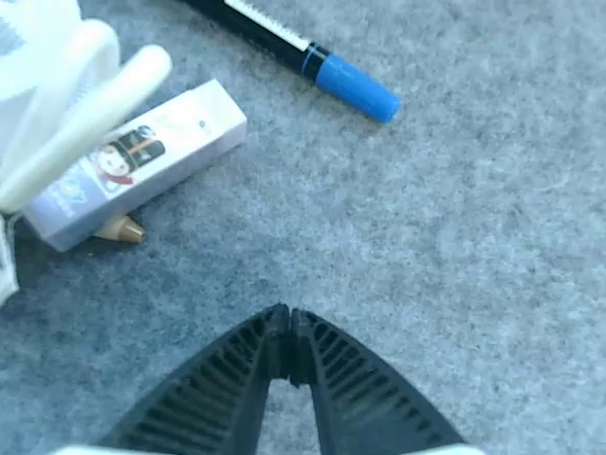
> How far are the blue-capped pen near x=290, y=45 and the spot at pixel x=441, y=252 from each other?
The distance is about 7.7 centimeters.
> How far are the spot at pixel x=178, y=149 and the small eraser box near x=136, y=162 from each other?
The distance is about 1.1 centimeters.
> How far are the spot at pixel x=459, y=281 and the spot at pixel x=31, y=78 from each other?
The distance is about 12.5 centimeters.
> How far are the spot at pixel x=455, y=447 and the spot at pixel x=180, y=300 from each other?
The distance is about 8.8 centimeters.
